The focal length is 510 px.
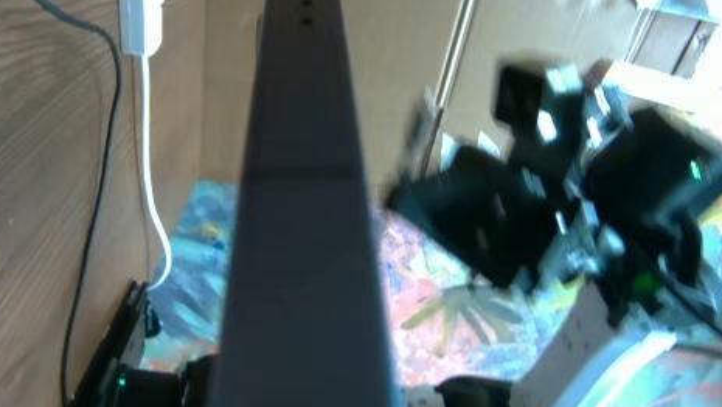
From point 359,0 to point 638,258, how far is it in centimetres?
64.1

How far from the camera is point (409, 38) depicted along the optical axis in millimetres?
886

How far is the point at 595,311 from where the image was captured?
424mm

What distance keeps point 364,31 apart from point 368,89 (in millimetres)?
103

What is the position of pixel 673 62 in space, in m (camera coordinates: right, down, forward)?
(0.557, -0.253, 0.956)

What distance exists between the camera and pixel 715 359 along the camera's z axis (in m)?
1.37

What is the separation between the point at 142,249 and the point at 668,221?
1.816 feet

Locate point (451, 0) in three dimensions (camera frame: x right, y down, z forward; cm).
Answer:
(14.9, -34.0, 86.2)

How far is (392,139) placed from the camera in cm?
98.2

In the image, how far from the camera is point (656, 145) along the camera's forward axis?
332mm

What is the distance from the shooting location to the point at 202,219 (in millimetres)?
1045

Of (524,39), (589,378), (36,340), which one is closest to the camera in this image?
(36,340)

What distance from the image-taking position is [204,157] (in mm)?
965

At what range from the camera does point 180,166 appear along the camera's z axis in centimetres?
79.0

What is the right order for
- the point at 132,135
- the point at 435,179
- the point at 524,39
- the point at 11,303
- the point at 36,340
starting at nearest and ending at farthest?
the point at 435,179 → the point at 11,303 → the point at 36,340 → the point at 132,135 → the point at 524,39

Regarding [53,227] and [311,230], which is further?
[53,227]

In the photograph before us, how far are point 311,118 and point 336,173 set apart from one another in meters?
0.01

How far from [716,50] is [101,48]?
1.02 m

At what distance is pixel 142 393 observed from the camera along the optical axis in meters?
0.45

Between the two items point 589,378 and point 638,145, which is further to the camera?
point 589,378

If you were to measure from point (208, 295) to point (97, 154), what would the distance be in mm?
760

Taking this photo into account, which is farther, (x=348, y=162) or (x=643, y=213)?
(x=643, y=213)

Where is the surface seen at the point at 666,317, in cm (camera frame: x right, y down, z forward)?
(21.4, 8.0, 37.5)
